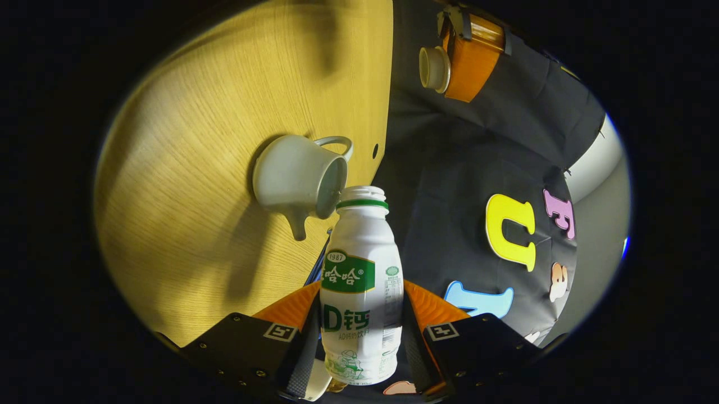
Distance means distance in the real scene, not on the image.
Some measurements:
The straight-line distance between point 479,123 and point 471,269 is 66 cm.
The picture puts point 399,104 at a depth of 63 cm.
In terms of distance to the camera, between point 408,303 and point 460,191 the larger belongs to point 460,191.
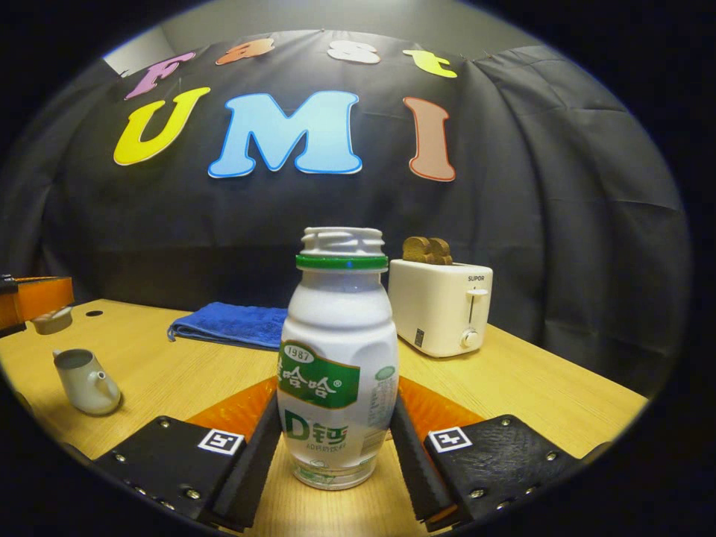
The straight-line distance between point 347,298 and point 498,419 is 9 cm.
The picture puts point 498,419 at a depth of 7 cm.
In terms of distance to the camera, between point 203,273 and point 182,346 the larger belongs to point 203,273.
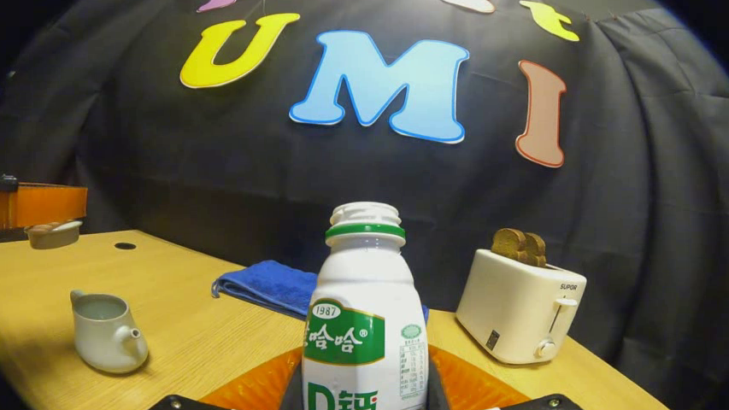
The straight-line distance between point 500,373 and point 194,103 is 87 cm.
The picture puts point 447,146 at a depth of 51 cm.
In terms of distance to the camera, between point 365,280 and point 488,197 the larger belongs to point 488,197.
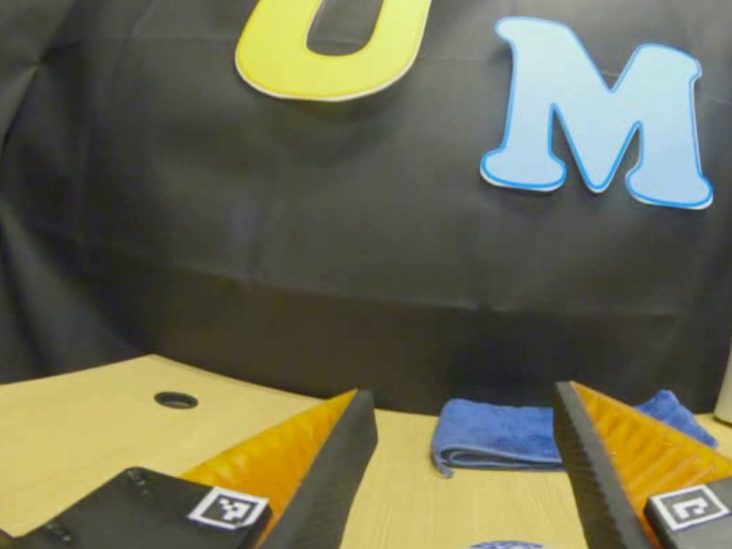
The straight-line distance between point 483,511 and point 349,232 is 42 cm.
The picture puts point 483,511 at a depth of 34 cm.
